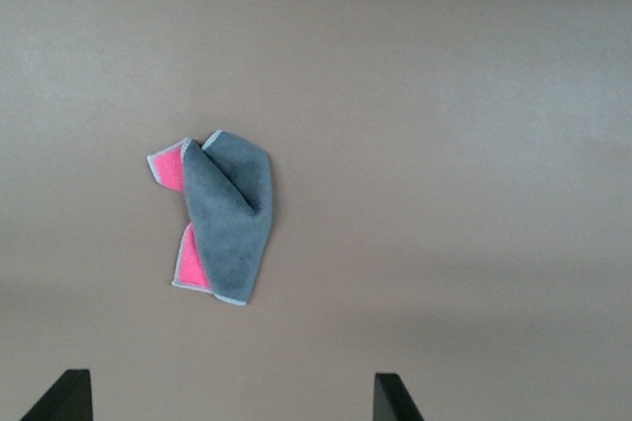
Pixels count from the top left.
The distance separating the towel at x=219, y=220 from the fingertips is 39.9 cm.
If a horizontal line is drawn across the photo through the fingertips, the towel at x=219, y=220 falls above it.
